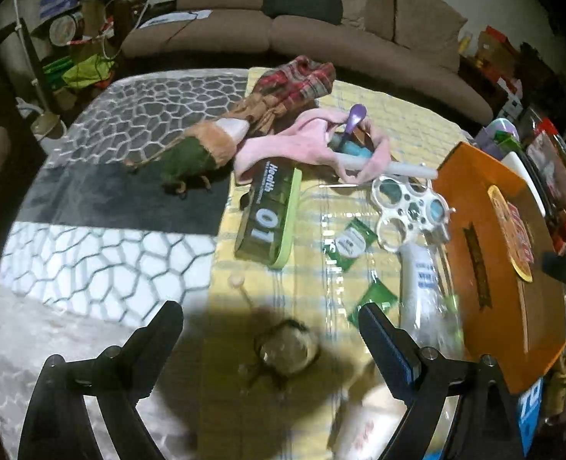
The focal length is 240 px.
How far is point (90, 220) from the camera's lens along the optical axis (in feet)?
0.647

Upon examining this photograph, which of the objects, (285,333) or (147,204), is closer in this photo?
(285,333)

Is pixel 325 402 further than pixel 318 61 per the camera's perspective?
No

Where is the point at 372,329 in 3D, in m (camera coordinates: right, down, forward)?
(0.040, 0.044, 0.094)

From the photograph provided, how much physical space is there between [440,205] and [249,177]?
231 millimetres

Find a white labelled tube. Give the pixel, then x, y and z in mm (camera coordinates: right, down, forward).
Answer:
(422, 281), at (137, 49, 199)

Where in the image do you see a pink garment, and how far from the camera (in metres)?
(307, 143), 0.222 metres

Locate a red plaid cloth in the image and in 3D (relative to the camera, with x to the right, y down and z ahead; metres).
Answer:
(295, 81), at (0.017, -0.170, 0.234)

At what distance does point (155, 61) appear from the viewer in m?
0.659

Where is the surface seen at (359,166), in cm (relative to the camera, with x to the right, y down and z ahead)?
(8.1, -6.7, 23.6)

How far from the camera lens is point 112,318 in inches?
6.27

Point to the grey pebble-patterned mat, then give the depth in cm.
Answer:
(122, 223), 20.4 cm

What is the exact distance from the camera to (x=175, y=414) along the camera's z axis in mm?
132

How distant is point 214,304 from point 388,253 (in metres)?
0.179

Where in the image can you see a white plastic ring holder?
(407, 208)

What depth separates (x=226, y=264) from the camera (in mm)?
199

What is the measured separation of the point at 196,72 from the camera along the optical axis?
37.0 centimetres

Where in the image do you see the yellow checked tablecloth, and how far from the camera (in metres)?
(399,112), 0.393 metres

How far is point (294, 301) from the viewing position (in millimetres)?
194

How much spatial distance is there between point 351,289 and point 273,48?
0.877m

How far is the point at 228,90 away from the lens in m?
0.340

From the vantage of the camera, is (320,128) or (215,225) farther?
(320,128)

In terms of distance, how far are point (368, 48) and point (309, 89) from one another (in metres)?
0.834
